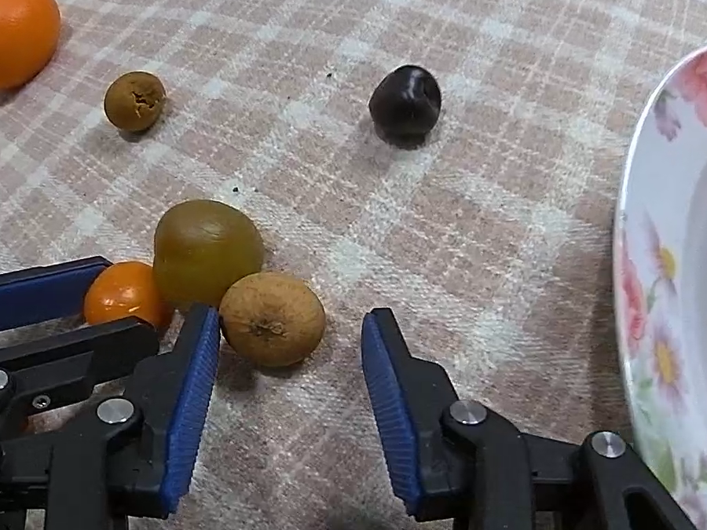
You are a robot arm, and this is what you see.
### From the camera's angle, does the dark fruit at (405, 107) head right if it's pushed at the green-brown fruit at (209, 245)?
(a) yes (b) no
(b) no

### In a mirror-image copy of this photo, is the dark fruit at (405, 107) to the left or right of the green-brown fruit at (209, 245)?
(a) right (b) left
(b) left

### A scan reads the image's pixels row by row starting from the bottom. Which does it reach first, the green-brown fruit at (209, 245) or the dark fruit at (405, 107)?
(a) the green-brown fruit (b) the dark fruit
(a) the green-brown fruit

